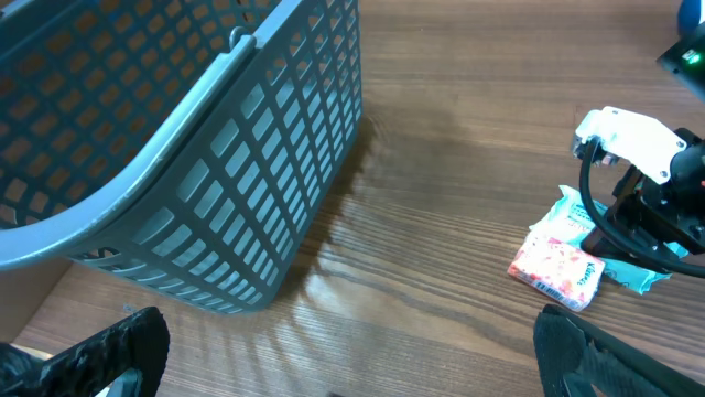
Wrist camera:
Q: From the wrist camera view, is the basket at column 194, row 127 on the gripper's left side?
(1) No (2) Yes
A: (2) Yes
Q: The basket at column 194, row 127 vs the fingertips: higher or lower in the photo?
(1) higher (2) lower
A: (1) higher
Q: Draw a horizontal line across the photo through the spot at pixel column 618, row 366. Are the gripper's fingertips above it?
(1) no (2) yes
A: (2) yes
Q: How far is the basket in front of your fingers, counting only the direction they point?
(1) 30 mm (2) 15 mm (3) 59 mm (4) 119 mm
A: (4) 119 mm
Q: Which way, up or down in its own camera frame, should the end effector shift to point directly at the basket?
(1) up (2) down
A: (1) up
